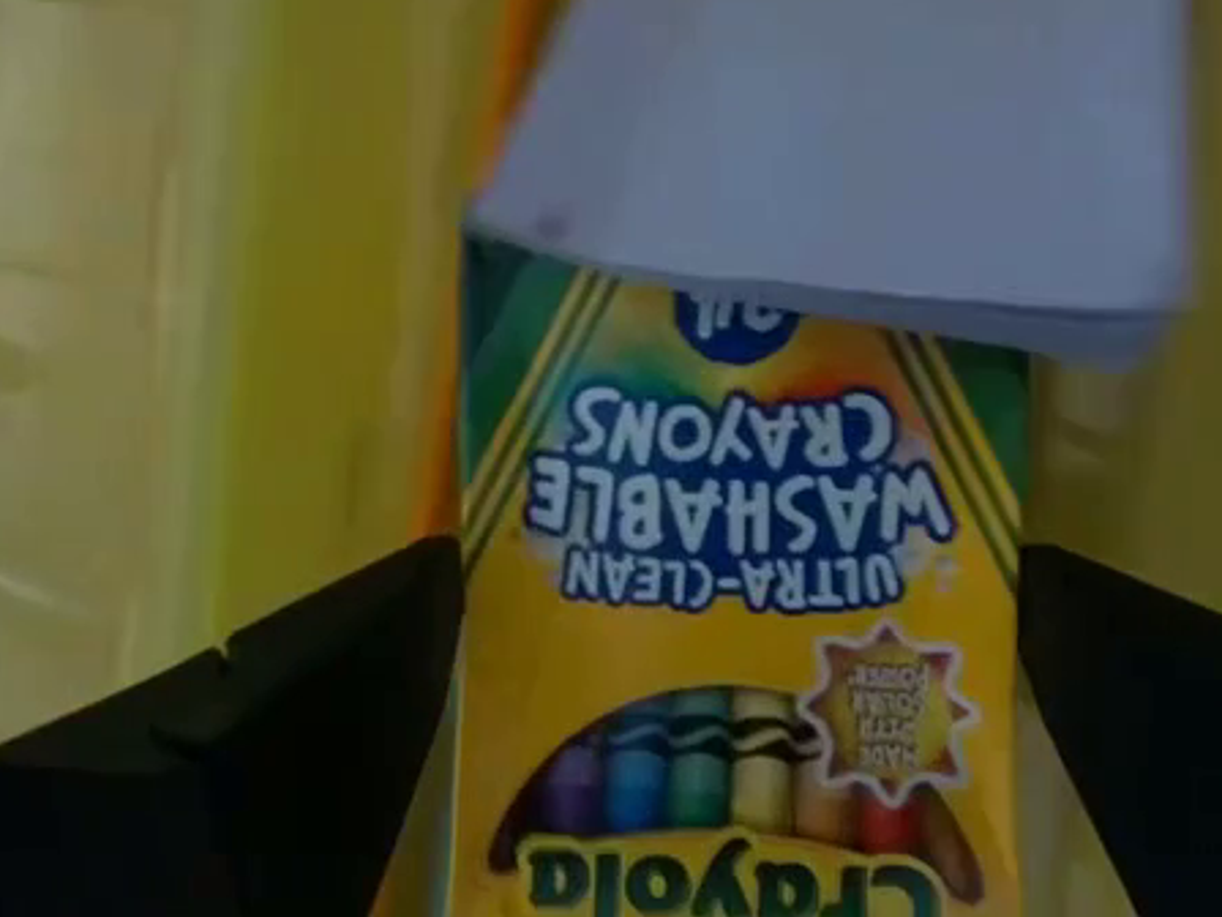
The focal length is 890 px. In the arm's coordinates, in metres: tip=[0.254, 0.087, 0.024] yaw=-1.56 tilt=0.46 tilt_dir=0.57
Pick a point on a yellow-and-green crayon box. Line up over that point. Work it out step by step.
Yellow-and-green crayon box: pixel (735, 618)
Spot straight below the gripper: (756, 590)
Error right in the image ≈ -0.001 m
Error up in the image ≈ -0.002 m
Image right, in the arm's axes = (cos(yaw), sin(yaw)) = (cos(-1.56), sin(-1.56)) = (0.011, -1.000)
Image up, in the arm's axes = (-sin(yaw), cos(yaw)) = (1.000, 0.011)
Move = error right · image right + error up · image up = -0.001 · (0.011, -1.000) + (-0.002) · (1.000, 0.011) = (-0.002, 0.001) m
New position = tip + move = (0.254, 0.087) + (-0.002, 0.001) = (0.252, 0.088) m
Distance to move = √((-0.002)² + 0.001²) = 0.002 m
Lined up to begin with (within 0.02 m)? 0.002 < 0.02, so yes
